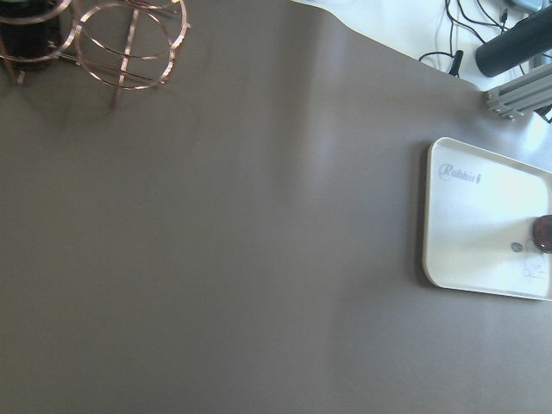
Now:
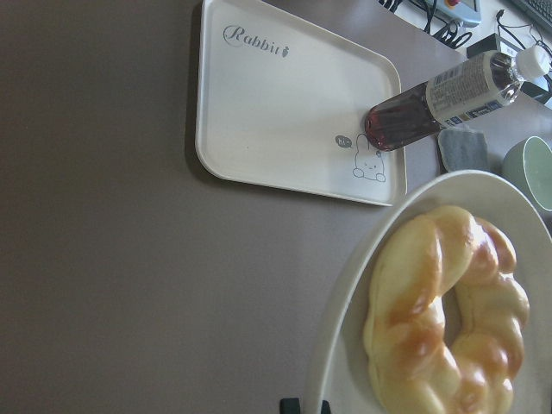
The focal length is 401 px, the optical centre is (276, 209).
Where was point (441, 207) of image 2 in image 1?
out of view
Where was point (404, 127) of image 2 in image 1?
out of view
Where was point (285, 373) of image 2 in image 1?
out of view
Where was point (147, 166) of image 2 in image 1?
[395, 279]
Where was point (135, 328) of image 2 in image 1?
[389, 395]
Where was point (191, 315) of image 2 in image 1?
[419, 386]
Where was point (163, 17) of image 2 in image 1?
[403, 166]
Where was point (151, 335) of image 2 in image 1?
[397, 400]
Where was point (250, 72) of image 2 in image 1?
[456, 199]
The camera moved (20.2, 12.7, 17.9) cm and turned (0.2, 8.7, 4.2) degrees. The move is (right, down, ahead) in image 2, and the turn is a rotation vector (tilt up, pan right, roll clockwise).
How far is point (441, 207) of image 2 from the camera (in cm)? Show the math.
Match in image 1: out of view, so can't triangulate
Depth ≈ 20.1 cm
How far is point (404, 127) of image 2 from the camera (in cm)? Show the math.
Match in image 1: out of view, so can't triangulate
Depth ≈ 49.7 cm
